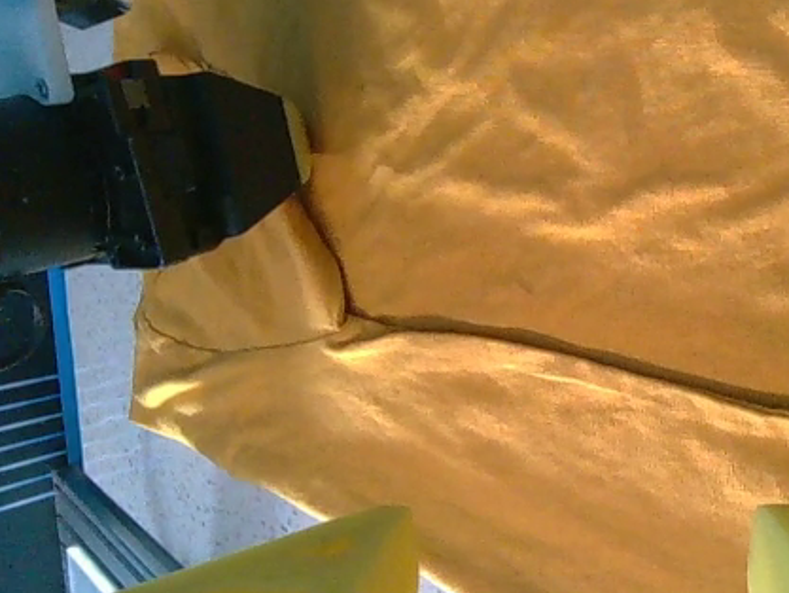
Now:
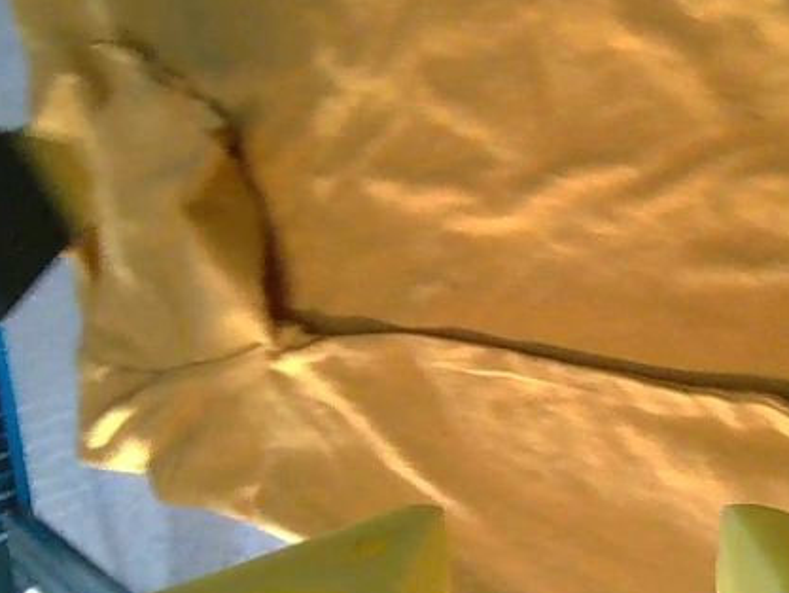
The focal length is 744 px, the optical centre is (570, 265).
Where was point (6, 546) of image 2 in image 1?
[53, 503]
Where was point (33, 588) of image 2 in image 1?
[76, 545]
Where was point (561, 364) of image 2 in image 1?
[633, 375]
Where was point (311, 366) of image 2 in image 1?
[374, 359]
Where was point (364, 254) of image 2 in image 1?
[438, 252]
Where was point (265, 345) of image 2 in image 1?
[329, 335]
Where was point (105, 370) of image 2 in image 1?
[163, 341]
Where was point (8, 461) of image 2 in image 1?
[60, 421]
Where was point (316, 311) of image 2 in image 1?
[384, 304]
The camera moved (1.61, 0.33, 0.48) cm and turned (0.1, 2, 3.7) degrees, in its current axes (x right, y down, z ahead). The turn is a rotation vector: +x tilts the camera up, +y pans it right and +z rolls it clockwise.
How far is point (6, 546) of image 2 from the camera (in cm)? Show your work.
Same point in image 1: (53, 503)
Lens distortion: too large to triangulate
Depth by eye ≈ 65.1 cm
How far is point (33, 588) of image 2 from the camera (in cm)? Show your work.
Same point in image 1: (76, 545)
Lens distortion: too large to triangulate
Depth by eye ≈ 62.3 cm
